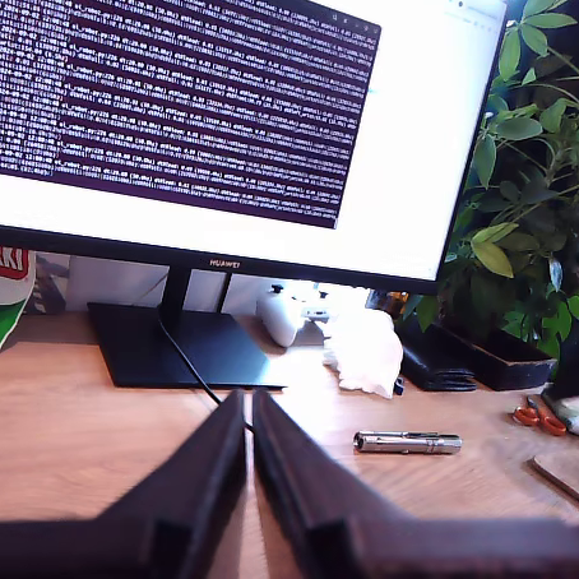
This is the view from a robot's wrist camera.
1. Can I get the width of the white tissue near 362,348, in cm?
approximately 9.0 centimetres
